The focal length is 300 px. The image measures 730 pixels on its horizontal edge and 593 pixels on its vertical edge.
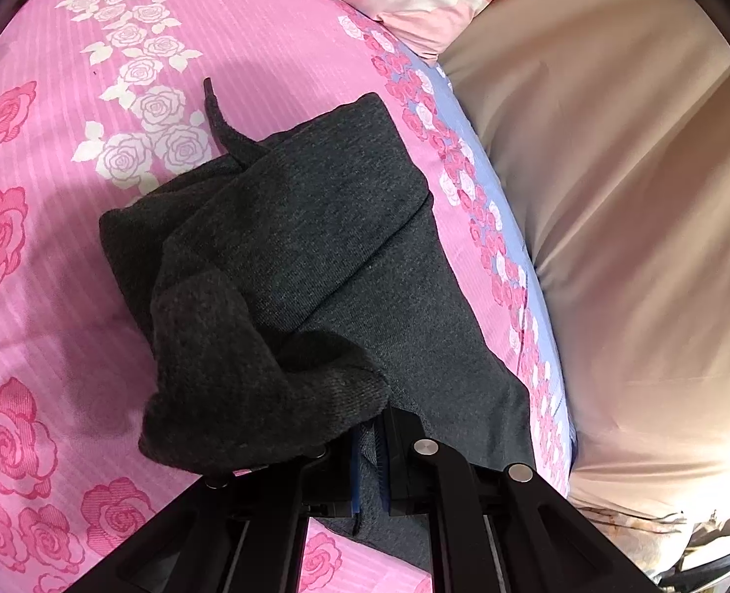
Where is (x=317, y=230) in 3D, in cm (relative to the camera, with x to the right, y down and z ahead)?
(-1.7, -2.4, 10.7)

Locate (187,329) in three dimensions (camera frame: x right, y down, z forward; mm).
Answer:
(-43, 8, 64)

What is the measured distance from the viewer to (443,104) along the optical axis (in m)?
0.332

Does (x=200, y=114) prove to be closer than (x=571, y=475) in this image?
Yes

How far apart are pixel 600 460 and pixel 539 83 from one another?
0.886 meters

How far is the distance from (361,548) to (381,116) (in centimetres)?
22.0

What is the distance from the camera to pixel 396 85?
251 millimetres

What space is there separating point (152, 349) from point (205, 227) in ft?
0.144

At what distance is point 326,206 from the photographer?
0.352 ft

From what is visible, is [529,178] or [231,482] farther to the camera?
[529,178]

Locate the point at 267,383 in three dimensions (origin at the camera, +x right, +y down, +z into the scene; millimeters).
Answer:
(-24, 21, 70)

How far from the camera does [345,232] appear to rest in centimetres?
11.3

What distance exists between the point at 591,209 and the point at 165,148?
1.589 ft

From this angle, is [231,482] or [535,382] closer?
[231,482]

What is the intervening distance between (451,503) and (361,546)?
126mm

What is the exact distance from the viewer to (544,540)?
0.039m

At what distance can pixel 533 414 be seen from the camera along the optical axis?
0.389 meters

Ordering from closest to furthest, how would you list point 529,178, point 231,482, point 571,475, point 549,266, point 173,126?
point 231,482
point 173,126
point 529,178
point 549,266
point 571,475

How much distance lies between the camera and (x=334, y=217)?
11.0cm

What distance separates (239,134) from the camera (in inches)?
4.62

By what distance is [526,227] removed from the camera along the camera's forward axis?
45.1 cm

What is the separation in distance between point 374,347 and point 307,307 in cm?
4.0

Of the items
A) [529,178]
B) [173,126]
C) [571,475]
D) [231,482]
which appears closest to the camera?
[231,482]
